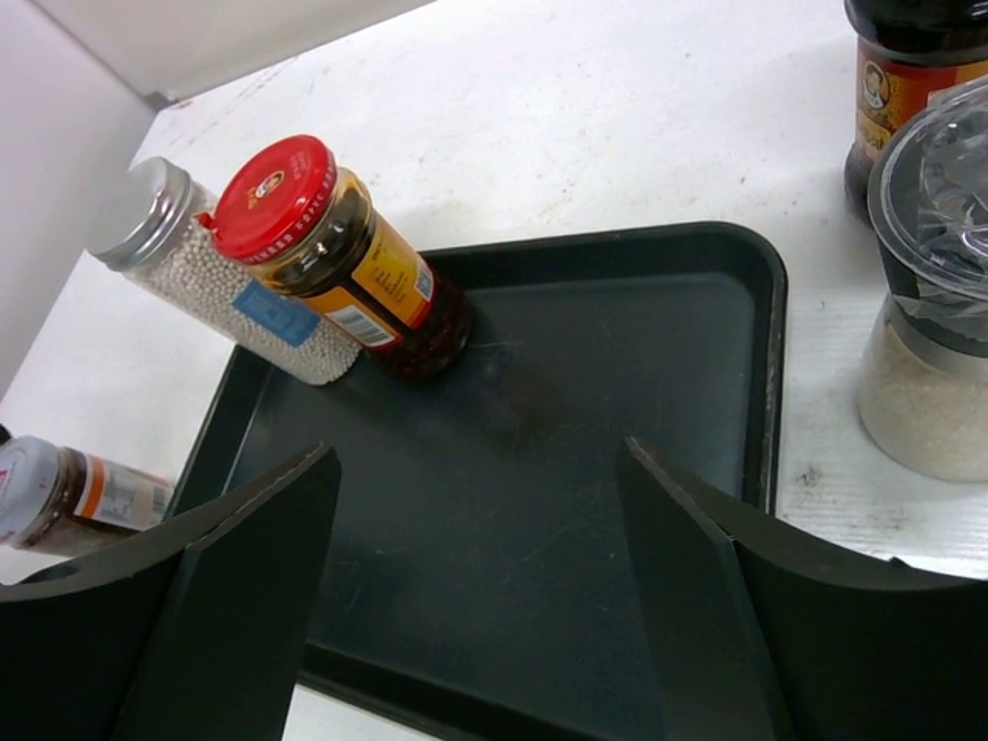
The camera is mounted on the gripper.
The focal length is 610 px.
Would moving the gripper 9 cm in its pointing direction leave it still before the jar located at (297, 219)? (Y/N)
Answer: Y.
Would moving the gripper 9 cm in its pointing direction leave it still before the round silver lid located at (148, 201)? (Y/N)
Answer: Y.
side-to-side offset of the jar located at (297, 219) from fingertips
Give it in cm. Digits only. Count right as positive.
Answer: -7.5
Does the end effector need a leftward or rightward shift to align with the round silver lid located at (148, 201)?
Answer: left
